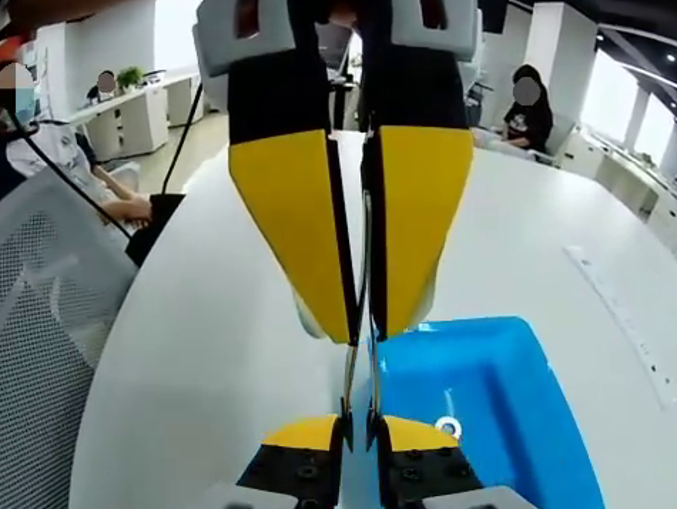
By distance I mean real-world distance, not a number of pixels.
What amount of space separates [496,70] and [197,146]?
145.26 inches

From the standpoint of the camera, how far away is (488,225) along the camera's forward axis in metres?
0.39

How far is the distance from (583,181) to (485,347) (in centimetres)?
91.5

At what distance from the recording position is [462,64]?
0.06m

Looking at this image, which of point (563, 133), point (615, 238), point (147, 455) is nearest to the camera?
point (147, 455)

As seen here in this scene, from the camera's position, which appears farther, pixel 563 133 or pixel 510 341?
pixel 563 133

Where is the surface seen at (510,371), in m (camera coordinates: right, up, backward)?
(0.130, -0.087, -0.189)

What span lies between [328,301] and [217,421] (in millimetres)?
167

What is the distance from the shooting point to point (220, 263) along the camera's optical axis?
0.29m

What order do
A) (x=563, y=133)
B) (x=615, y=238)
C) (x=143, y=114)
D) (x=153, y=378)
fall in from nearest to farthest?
(x=153, y=378) → (x=615, y=238) → (x=563, y=133) → (x=143, y=114)

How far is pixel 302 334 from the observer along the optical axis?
9.18 inches

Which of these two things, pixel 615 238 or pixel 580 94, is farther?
pixel 580 94

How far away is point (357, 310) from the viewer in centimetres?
6.9

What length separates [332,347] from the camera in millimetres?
225

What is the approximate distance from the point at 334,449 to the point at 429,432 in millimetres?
31

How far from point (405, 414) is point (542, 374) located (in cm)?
9.9

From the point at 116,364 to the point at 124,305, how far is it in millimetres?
67

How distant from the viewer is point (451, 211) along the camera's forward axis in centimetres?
6.0

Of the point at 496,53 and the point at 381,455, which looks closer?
the point at 381,455

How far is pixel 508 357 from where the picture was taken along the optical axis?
194mm

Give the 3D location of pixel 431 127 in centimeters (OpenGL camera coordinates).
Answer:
(1.9, 2.7, -5.7)

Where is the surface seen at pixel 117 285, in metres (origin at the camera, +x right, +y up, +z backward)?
(-0.232, -0.026, -0.252)

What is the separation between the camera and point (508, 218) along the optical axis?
420mm
